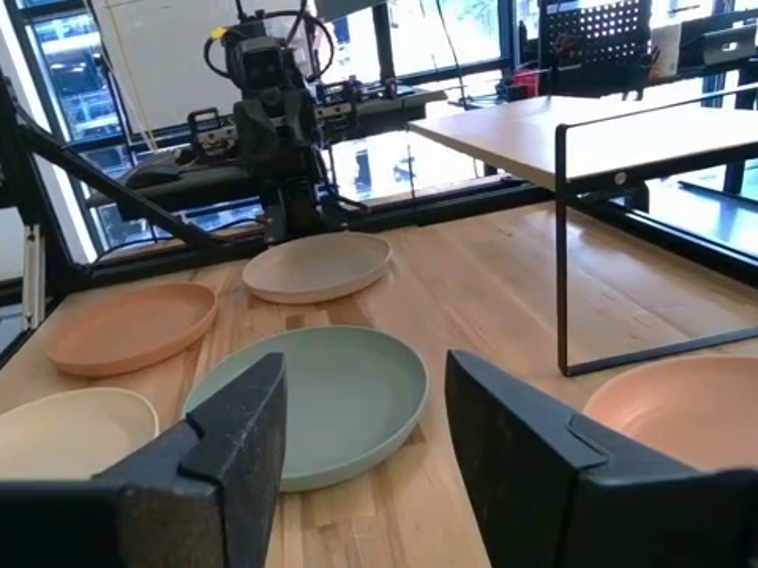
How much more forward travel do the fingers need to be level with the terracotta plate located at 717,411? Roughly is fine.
Approx. 0.17 metres.
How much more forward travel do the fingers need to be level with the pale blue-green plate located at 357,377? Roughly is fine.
Approx. 0.27 metres.
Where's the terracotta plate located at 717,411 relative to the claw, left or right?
For the terracotta plate located at 717,411, it's right.
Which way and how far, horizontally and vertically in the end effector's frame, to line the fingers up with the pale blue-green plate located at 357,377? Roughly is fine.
Shift 0.02 metres to the right and 0.16 metres down.
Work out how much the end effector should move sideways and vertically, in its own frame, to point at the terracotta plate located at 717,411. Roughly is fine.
To center the terracotta plate located at 717,411 on the tool axis, the gripper moves 0.24 metres to the right and 0.13 metres down.
